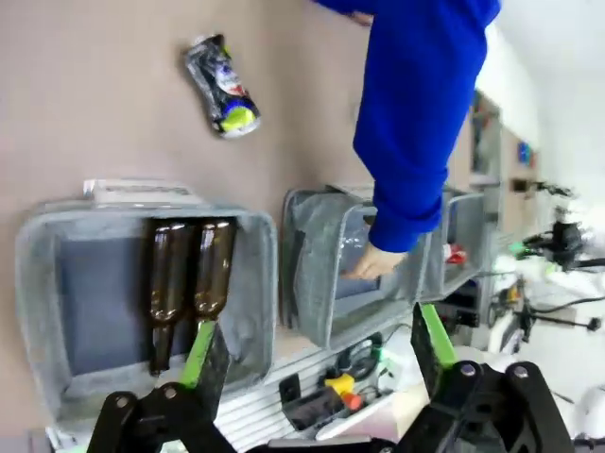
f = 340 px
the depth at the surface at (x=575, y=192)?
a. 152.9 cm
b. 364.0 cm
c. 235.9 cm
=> c.
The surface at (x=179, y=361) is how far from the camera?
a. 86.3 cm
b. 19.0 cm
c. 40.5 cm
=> c.
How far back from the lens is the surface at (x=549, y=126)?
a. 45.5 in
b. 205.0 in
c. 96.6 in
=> c.
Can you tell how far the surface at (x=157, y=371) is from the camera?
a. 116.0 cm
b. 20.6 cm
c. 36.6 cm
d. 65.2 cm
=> c.
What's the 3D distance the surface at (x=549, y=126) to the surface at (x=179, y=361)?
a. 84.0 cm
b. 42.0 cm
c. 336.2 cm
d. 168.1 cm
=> c.
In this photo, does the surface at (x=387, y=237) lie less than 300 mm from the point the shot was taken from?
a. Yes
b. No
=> b.
